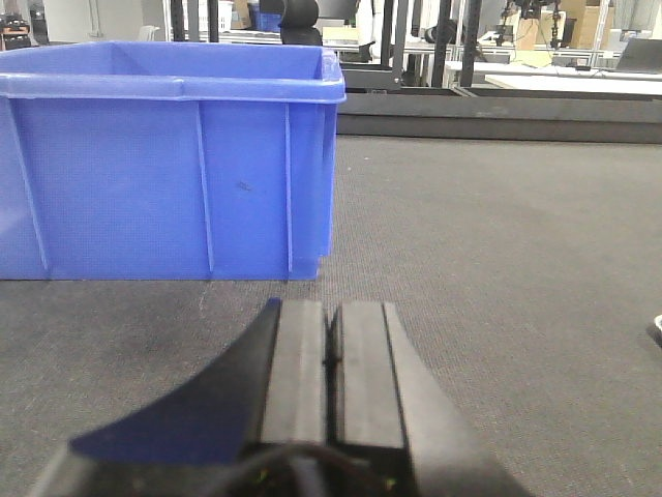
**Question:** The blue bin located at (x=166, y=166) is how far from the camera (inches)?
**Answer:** 15.4 inches.

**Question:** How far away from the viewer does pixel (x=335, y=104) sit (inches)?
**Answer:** 15.3 inches.

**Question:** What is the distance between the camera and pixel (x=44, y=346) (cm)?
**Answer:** 34.7 centimeters.

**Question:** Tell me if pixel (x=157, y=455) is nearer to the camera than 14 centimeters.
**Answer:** Yes.

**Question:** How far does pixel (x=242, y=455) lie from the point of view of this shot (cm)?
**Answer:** 6.5 centimeters.

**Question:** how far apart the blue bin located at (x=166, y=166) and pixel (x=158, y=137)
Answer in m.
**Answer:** 0.023 meters.

